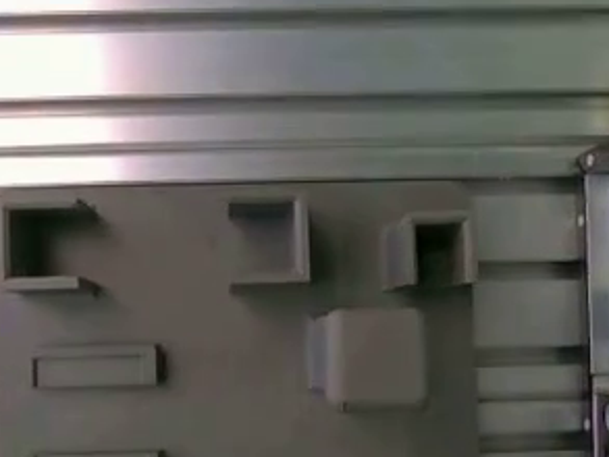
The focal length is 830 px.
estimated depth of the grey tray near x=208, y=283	36.8 centimetres.
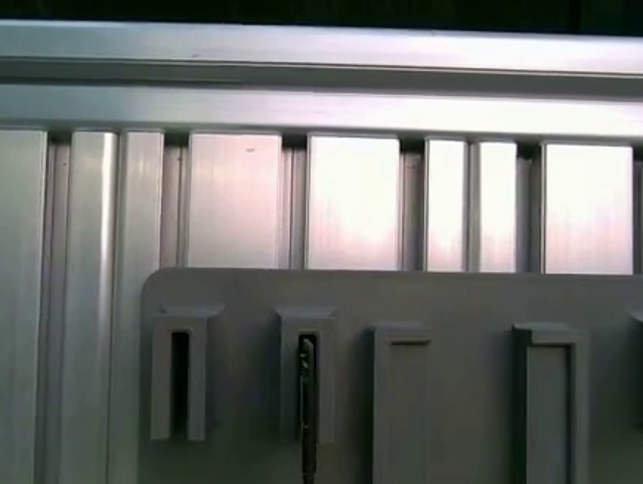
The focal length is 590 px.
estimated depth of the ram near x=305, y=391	15.8 centimetres.
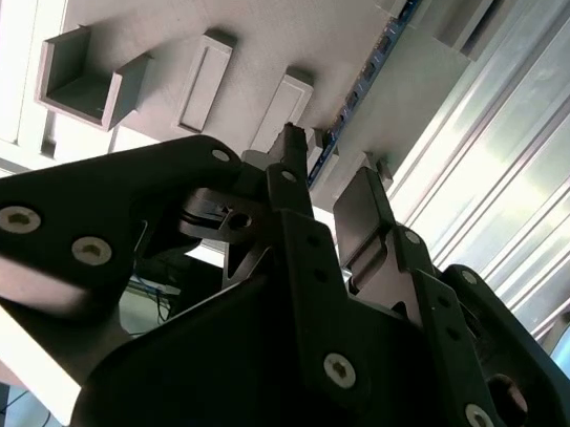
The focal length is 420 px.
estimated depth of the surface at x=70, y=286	6.5 centimetres.
